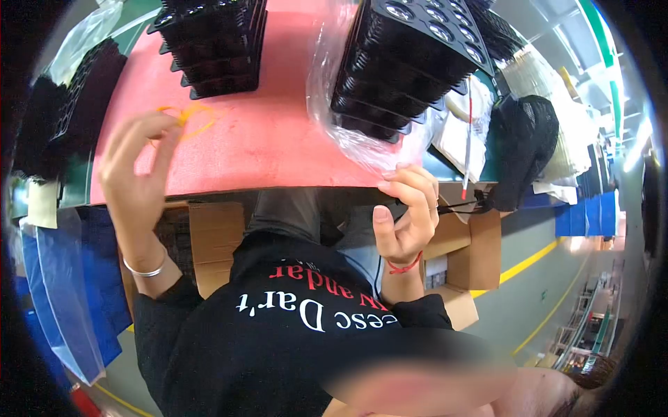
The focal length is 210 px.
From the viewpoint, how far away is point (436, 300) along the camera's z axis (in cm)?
35.1

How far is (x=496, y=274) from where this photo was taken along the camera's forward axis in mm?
765

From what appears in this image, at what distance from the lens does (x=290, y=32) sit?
0.240 metres

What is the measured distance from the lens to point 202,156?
0.218m

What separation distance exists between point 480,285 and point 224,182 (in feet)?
3.685

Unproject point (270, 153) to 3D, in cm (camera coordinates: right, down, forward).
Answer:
(-7.2, -5.9, 23.7)

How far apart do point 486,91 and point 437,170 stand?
0.266 m

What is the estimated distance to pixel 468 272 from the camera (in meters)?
0.859

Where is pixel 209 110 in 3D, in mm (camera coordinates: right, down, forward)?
(-159, -120, 222)

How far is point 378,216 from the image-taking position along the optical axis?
0.197 metres

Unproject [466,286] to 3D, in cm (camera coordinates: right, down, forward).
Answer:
(67.6, 41.6, 86.8)

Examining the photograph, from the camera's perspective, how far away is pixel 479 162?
0.941 ft

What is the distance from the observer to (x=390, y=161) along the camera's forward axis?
240 millimetres

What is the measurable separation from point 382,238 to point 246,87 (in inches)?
9.61

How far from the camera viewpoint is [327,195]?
1.755ft

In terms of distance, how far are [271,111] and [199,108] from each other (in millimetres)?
101
